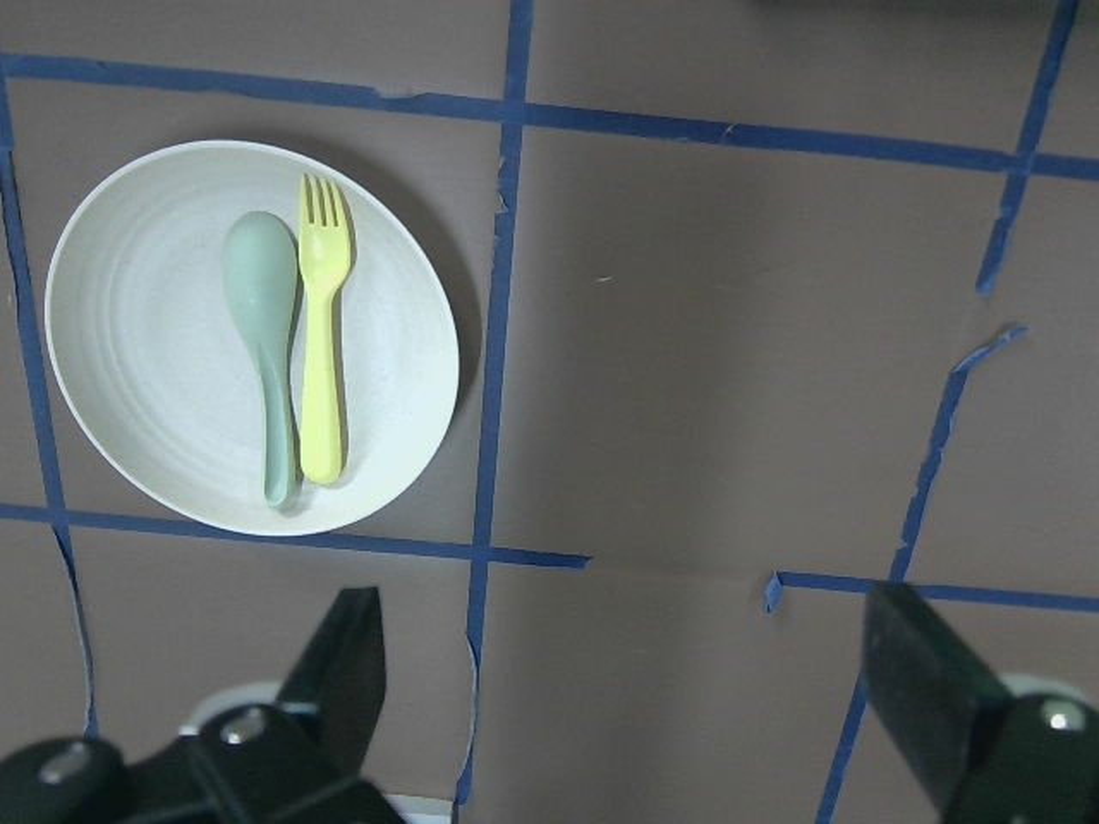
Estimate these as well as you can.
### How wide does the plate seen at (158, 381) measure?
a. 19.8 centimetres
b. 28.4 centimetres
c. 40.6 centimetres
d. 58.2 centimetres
a

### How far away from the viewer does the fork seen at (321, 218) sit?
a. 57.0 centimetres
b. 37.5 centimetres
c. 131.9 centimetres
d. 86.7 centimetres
b

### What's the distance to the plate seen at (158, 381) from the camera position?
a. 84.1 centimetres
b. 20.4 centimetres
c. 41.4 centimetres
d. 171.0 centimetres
c

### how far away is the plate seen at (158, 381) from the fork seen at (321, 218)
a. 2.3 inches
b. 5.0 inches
b

